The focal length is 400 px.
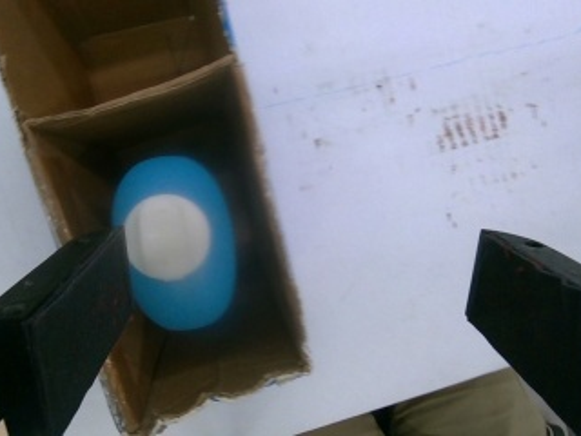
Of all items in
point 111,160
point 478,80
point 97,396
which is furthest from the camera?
point 478,80

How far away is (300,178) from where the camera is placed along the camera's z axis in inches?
14.11

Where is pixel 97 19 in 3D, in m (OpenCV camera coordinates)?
(-0.149, -0.154, 0.292)

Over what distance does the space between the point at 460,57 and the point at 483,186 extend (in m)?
0.124

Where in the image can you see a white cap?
[167, 238]

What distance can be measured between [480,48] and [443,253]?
0.649 ft

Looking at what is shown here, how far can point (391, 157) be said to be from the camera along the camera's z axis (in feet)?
1.227

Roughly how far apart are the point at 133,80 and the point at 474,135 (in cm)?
31.7

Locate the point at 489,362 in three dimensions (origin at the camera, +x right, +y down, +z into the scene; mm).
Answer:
(196, 143, 405)

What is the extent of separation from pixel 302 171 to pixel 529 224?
236 mm

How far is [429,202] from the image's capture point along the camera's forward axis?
1.260 ft

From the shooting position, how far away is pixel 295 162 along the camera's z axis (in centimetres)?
35.7

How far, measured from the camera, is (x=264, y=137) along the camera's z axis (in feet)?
1.149

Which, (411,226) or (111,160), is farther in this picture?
(411,226)

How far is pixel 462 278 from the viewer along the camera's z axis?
395 mm

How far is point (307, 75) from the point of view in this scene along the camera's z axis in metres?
0.355

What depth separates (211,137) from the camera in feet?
1.101

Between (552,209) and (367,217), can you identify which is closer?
(367,217)
